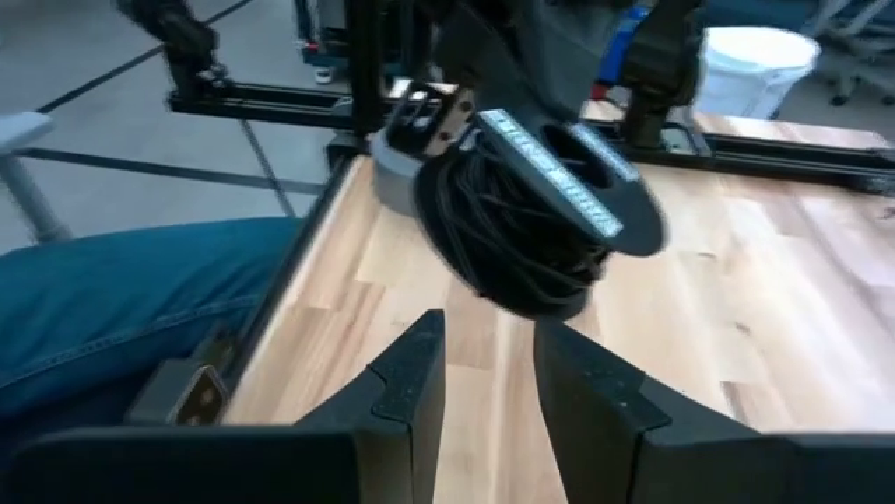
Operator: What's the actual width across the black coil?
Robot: ~28mm
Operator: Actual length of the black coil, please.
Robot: ~55mm
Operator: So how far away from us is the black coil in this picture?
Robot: ~113mm
